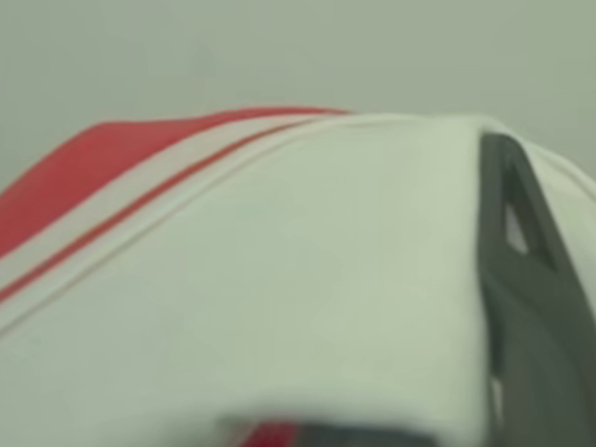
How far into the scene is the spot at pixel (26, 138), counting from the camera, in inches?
About 18.2 inches from the camera.
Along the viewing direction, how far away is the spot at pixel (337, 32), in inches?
About 18.9 inches from the camera.
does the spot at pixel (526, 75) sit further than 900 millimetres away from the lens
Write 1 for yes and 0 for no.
0
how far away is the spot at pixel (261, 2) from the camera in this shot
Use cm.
Close to 45.5 centimetres.
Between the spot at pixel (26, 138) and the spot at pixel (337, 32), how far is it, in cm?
Looks like 19.3 centimetres.
